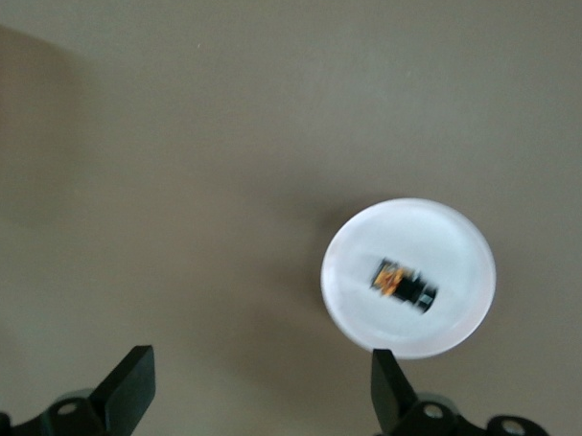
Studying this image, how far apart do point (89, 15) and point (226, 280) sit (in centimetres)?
36.9

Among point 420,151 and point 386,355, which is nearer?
point 386,355

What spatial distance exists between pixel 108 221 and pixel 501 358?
52.0 centimetres

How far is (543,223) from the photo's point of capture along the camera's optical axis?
15.23 inches

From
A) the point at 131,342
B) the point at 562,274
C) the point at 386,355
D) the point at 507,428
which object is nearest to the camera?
the point at 507,428

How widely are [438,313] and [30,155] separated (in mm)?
571

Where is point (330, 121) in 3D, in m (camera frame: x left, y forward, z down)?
(-0.044, 0.415, -0.108)

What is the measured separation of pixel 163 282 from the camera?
499mm

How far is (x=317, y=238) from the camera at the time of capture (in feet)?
1.45

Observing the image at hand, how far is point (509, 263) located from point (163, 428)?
522mm

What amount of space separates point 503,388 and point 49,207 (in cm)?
63.3

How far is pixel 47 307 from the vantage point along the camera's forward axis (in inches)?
21.66

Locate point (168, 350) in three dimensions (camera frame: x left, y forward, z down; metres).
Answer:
(0.172, 0.517, 0.186)

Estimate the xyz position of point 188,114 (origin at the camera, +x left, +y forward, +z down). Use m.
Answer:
(0.124, 0.450, -0.125)

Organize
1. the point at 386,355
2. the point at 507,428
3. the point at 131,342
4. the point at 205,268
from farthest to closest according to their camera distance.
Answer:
the point at 131,342 > the point at 205,268 > the point at 386,355 > the point at 507,428

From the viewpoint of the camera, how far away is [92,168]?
0.49 meters

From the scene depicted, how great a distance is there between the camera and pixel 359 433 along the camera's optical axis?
1.563 ft

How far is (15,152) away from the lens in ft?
1.68

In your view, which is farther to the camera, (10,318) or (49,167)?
(10,318)

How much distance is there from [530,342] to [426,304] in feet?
0.45

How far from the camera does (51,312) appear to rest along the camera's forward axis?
550mm

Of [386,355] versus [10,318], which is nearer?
[386,355]

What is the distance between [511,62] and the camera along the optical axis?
1.208 ft
